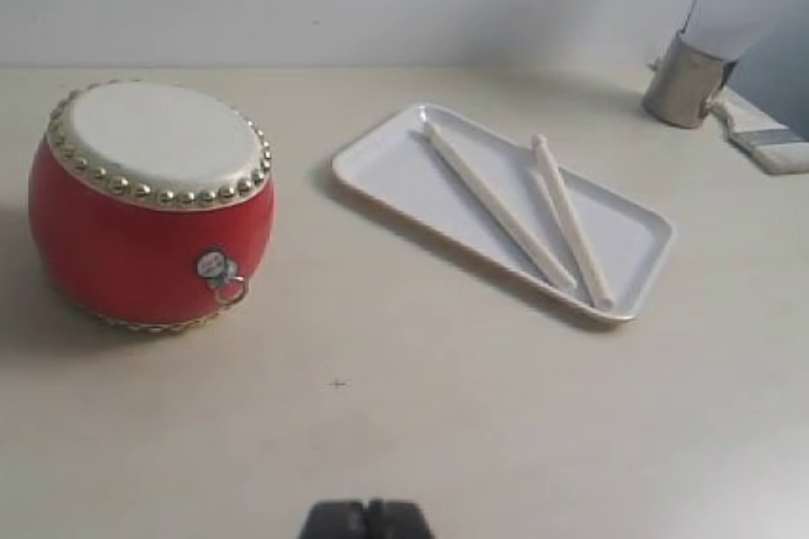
Would a 30 cm slot accommodate the red drum seen at (154, 200) widthwise? Format: JSON

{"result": true}

Of the white tray seen at (386, 179) and the metal cup seen at (686, 78), which one is farther from the camera? Format: JSON

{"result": "metal cup"}

Tell me how far it is between the white tray seen at (386, 179) and the paintbrush seen at (768, 139). Answer in cm. Format: JSON

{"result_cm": 46}

